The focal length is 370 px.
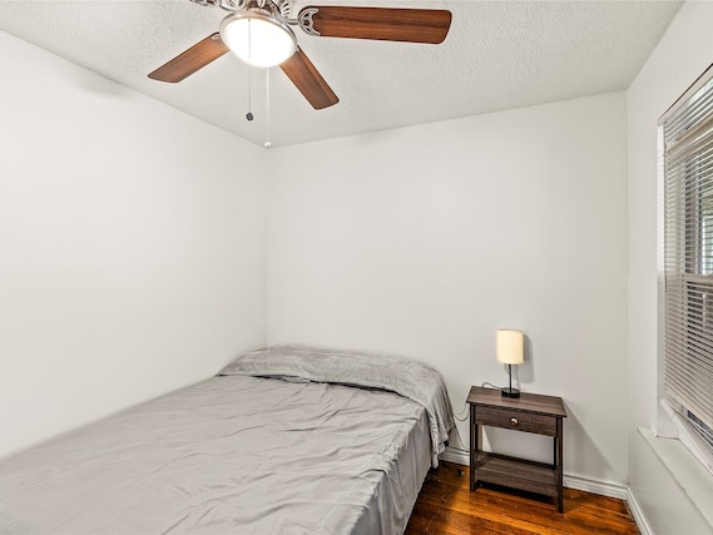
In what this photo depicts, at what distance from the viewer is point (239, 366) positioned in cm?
292

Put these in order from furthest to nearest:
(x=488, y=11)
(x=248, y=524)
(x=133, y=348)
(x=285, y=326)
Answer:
1. (x=285, y=326)
2. (x=133, y=348)
3. (x=488, y=11)
4. (x=248, y=524)

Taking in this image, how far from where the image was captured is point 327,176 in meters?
3.28

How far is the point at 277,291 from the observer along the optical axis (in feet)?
11.5

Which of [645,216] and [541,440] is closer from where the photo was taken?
[645,216]

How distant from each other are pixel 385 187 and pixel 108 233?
1.96m

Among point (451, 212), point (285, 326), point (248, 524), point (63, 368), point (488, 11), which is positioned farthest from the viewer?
point (285, 326)

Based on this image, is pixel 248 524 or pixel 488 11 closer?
pixel 248 524

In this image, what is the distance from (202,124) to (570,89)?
2.60 metres

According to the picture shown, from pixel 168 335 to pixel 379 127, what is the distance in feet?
7.33

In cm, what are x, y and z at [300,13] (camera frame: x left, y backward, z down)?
(19, -123, -85)

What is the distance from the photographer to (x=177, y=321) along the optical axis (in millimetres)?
2643

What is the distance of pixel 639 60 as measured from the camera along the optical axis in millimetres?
1977

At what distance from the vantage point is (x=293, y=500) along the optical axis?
135cm

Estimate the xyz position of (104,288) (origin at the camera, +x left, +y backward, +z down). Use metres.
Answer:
(1.49, -2.18, 0.13)

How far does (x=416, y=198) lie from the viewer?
2.92 meters

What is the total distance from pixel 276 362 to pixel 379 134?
2021 mm

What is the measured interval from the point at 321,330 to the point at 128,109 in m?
2.15

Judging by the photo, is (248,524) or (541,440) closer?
(248,524)

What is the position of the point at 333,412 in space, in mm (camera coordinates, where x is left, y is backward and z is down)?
(134, -2180, 862)

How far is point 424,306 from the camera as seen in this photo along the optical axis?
2.89 metres

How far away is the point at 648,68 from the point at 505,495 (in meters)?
2.62

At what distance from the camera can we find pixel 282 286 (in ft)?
11.4
